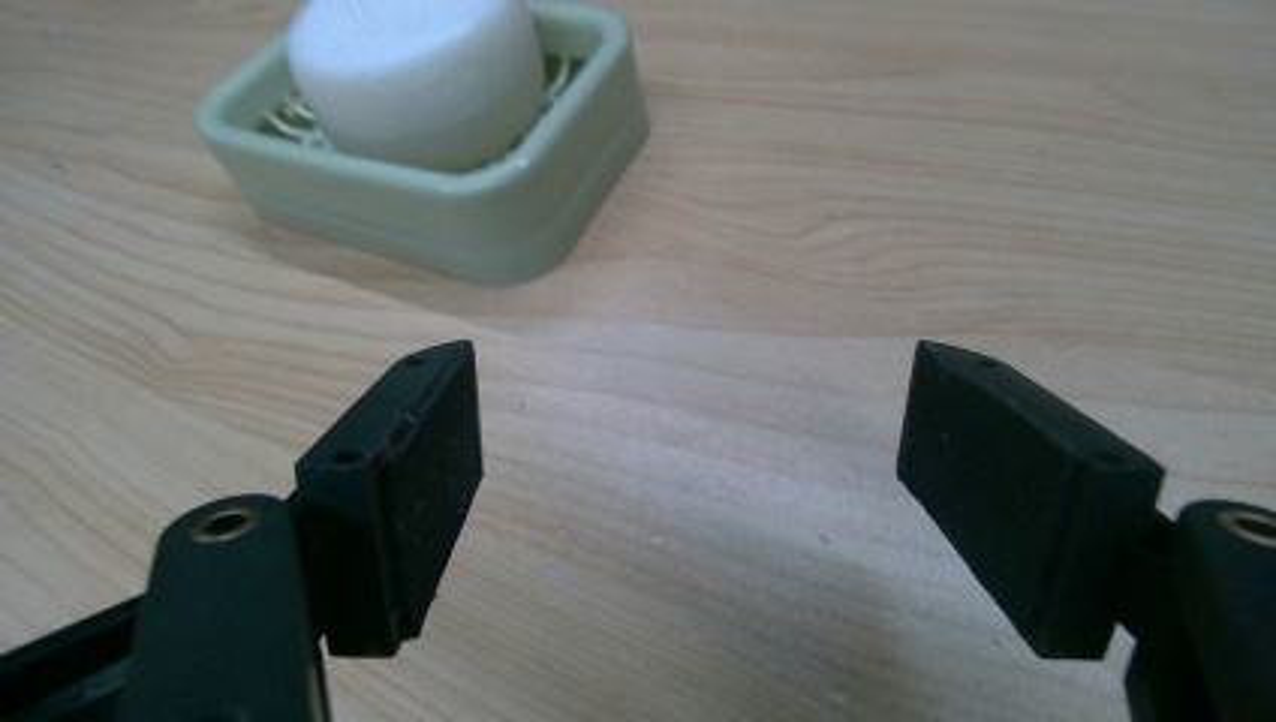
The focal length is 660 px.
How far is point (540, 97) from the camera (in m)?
0.184
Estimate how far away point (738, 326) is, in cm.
16.1
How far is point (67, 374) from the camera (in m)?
0.189
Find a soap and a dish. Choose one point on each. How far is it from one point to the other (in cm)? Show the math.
Soap: at (413, 76), depth ≈ 15.8 cm
Dish: at (452, 212), depth ≈ 16.1 cm
Gap in the image plane ≈ 3.4 cm
Depth gap = 16.1 - 15.8 = 0.3 cm
Total distance = √(gap in the image plane² + depth gap²) = √(3.4² + 0.3²) = 3.4 cm
